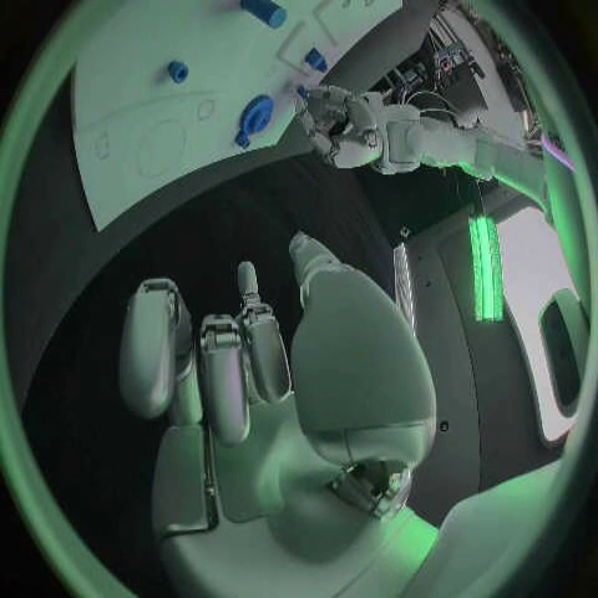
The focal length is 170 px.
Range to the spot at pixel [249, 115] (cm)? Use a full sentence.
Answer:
Looking through the camera, the spot at pixel [249, 115] is about 18.2 cm away.
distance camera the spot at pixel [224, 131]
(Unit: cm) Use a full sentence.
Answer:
The camera sees the spot at pixel [224, 131] at a depth of 18.4 cm.
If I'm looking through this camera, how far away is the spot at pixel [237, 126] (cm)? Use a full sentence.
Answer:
From where the picture was taken, the spot at pixel [237, 126] is about 19.5 cm away.
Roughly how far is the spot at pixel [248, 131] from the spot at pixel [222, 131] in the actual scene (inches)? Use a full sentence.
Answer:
The estimated distance from the spot at pixel [222, 131] to the spot at pixel [248, 131] is 1.8 in.
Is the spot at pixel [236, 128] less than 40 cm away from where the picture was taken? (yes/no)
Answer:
Yes
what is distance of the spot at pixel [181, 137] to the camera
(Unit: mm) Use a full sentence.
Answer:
The spot at pixel [181, 137] sits 133 mm from the camera.
